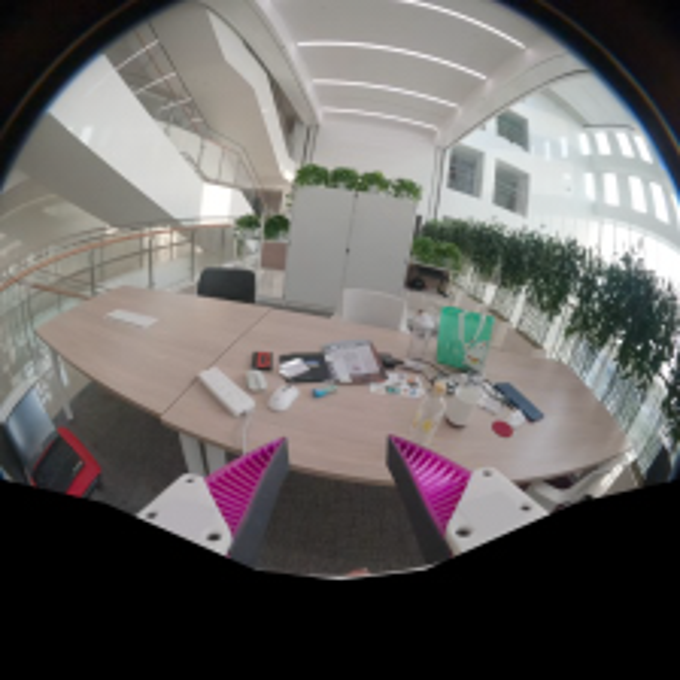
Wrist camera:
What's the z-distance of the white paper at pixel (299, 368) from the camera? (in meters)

0.93 meters.

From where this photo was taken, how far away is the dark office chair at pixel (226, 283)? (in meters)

1.84 meters.

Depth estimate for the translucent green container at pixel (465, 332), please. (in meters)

1.07 meters.

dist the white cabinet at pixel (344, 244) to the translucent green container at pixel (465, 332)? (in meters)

2.57 meters.

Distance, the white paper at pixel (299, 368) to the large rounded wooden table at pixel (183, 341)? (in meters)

0.54 meters.

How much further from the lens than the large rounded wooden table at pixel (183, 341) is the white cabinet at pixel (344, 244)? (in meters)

2.29 meters.

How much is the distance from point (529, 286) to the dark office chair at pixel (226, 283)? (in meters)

3.77 meters.

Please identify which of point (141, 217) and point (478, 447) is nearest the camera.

Point (478, 447).

